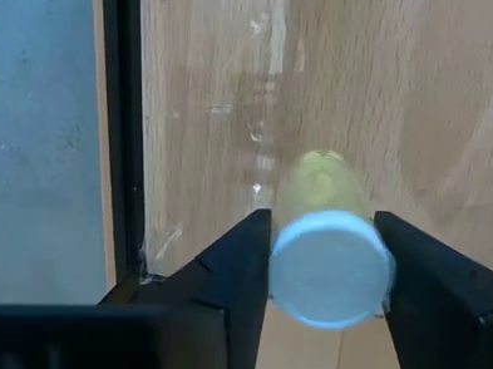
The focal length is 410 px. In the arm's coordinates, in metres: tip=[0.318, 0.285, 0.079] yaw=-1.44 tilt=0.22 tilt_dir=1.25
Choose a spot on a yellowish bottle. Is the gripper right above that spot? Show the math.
Yellowish bottle: pixel (331, 269)
Spot straight below the gripper: (324, 229)
Offset right in the picture ≈ 0.004 m
Offset up in the picture ≈ 0.001 m
Picture right, in the arm's axes = (cos(yaw), sin(yaw)) = (cos(-1.44), sin(-1.44)) = (0.130, -0.991)
Picture up, in the arm's axes = (-sin(yaw), cos(yaw)) = (0.991, 0.130)
Move = offset right · picture right + offset up · picture up = 0.004 · (0.130, -0.991) + 0.001 · (0.991, 0.130) = (0.002, -0.004) m
New position = tip + move = (0.318, 0.285) + (0.002, -0.004) = (0.320, 0.281) m
Length of the move = √(0.002² + (-0.004)²) = 0.004 m
Lined up (within 0.02 m)? 0.004 < 0.02, so yes
